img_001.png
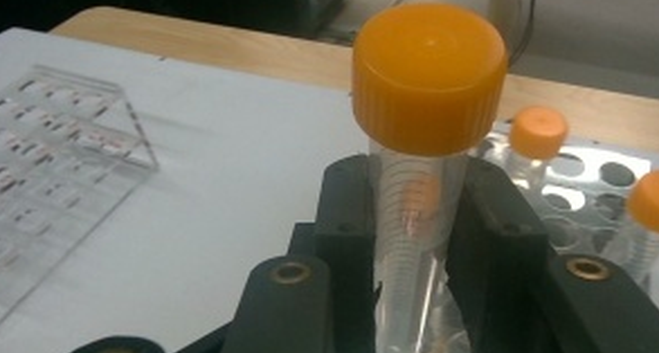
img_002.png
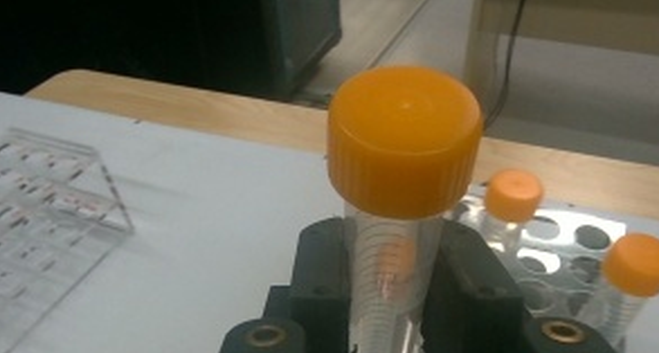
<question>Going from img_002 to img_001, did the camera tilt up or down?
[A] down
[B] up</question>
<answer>[A] down</answer>
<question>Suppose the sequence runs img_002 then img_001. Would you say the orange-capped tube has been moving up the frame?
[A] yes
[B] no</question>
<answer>[A] yes</answer>
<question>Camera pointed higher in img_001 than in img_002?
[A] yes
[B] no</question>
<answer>[B] no</answer>
